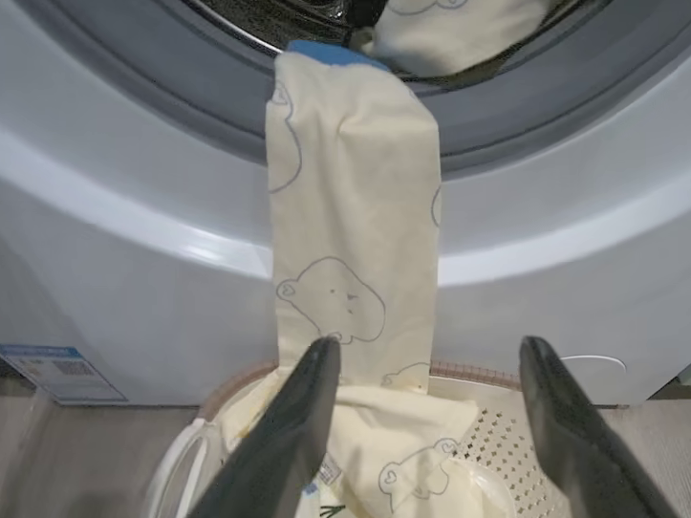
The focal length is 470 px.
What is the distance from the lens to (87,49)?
0.753 feet

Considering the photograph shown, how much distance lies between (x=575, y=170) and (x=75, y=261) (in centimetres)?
30.2

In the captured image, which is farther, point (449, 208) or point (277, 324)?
point (277, 324)

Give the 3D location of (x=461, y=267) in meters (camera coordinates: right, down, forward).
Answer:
(0.076, 0.006, 0.302)

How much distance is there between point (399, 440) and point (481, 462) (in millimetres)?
122

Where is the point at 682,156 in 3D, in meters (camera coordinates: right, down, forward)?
(0.180, -0.056, 0.224)

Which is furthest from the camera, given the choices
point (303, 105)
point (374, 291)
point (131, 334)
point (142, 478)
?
point (142, 478)

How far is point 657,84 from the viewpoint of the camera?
202 mm

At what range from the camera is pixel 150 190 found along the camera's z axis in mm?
284

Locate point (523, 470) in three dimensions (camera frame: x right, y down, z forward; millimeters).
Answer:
(151, 184, 373)

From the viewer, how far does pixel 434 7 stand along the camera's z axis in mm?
260

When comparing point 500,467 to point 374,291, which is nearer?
point 374,291

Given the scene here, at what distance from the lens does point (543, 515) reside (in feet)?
1.131

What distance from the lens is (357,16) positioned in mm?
286

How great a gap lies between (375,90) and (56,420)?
490 mm

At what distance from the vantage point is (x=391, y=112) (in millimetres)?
241

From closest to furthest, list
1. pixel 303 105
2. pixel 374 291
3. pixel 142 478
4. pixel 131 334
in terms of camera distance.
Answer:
pixel 303 105 < pixel 374 291 < pixel 131 334 < pixel 142 478

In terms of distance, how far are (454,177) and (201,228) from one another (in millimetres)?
154

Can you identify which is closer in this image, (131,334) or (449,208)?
(449,208)

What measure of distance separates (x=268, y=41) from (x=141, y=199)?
114mm

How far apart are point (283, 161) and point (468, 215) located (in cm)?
11.2

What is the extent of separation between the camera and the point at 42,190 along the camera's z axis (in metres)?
0.270

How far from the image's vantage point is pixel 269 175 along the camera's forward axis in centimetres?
25.6
